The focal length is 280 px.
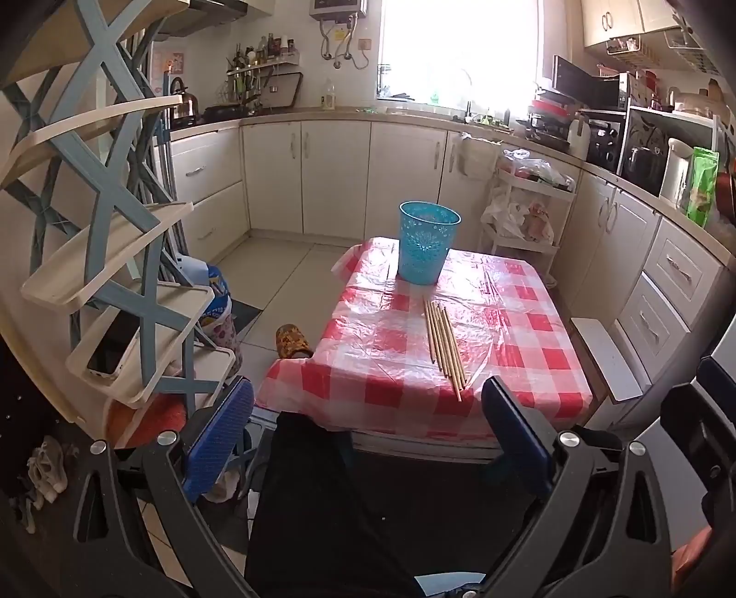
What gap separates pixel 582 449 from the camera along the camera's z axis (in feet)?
0.18

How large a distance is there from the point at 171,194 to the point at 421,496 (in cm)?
113.1

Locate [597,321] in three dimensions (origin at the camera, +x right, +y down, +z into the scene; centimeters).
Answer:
(88.7, 8.4, 81.7)

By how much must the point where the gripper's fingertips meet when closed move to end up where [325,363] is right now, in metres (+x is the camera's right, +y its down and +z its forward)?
(-0.062, 0.065, 0.301)

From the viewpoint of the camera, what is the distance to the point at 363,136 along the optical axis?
4.088 feet

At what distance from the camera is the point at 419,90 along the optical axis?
58.77 inches

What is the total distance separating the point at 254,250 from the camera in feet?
5.24

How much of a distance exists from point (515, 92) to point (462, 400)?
2022 millimetres

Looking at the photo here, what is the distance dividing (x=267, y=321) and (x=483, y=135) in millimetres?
1304

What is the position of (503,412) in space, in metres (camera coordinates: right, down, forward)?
(0.051, 0.042, 0.090)

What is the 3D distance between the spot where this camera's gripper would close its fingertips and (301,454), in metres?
0.33

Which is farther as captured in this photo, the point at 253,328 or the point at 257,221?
the point at 257,221

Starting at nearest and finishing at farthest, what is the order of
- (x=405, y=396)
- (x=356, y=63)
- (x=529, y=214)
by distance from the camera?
1. (x=405, y=396)
2. (x=529, y=214)
3. (x=356, y=63)

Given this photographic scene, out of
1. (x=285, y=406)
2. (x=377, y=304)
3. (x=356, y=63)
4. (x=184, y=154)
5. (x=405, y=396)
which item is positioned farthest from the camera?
(x=356, y=63)

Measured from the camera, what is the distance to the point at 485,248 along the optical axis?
53.01 inches

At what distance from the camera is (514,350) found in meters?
0.48

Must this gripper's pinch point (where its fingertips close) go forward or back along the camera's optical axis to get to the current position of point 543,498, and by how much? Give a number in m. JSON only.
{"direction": "back", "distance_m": 0.078}

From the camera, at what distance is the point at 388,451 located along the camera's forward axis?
720 millimetres

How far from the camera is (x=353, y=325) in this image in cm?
50.9

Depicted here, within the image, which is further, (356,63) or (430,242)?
(356,63)

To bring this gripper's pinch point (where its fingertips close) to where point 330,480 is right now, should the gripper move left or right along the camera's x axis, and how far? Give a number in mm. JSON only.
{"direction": "left", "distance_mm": 51}

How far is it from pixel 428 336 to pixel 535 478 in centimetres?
44.6

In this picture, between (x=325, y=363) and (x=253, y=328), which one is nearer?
(x=325, y=363)

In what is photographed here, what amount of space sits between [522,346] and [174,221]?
2.066ft

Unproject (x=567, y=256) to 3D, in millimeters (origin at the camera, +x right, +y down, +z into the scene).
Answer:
(1065, -225, 1213)

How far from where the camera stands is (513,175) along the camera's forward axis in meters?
0.96

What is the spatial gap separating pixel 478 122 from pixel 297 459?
62.59 inches
